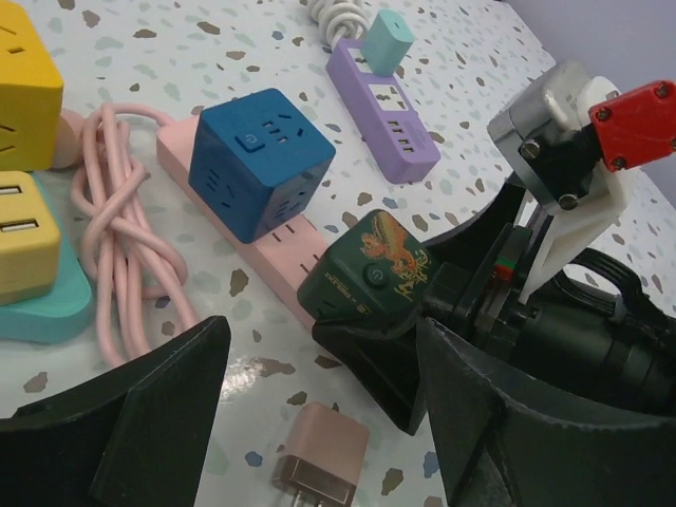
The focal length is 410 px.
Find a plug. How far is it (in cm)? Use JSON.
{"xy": [32, 85], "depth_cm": 18.5}
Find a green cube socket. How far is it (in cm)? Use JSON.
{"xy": [376, 271], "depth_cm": 20.8}
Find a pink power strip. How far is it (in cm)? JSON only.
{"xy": [282, 258], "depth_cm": 26.6}
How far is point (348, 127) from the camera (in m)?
0.397
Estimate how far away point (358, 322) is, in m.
0.207
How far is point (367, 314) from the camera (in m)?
0.207
